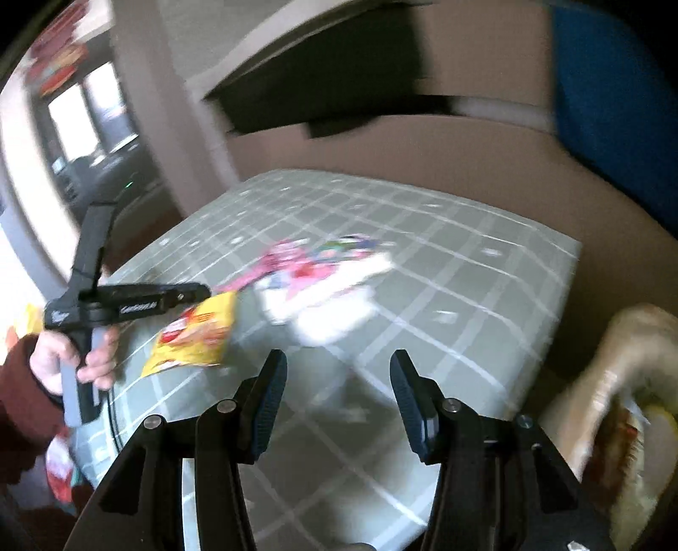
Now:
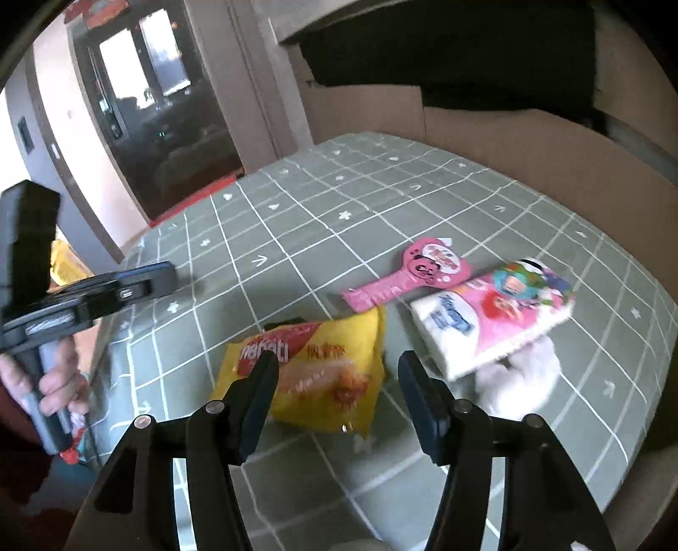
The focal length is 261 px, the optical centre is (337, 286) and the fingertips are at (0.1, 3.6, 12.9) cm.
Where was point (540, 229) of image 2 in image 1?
[388, 212]
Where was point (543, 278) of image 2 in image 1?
[358, 244]
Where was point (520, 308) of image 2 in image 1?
[322, 267]
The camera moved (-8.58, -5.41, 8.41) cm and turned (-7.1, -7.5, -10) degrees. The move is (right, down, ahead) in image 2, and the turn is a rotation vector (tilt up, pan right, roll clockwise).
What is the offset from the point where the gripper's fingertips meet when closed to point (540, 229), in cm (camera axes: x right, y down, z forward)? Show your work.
In image 1: (388, 212)
Lens distortion: too large to triangulate
Depth by eye ≈ 20.3 cm
Right of the camera ≈ 20.9 cm
Down from the camera ≈ -5.9 cm
Offset = (right, down, depth) - fingertips = (20.9, -5.9, 20.3) - (0.1, 3.6, 12.9) = (20.8, -9.5, 7.4) cm
If I closed now, would that point be between the fingertips? no
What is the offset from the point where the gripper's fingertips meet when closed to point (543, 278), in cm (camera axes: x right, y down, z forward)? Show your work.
In image 1: (358, 244)
Lens distortion: too large to triangulate
Depth by eye ≈ 13.5 cm
Right of the camera ≈ 13.8 cm
Down from the camera ≈ -0.5 cm
Offset = (right, down, depth) - fingertips = (13.8, -0.5, 13.5) - (0.1, 3.6, 12.9) = (13.7, -4.1, 0.6) cm
If I closed now, would that point be between the fingertips? no
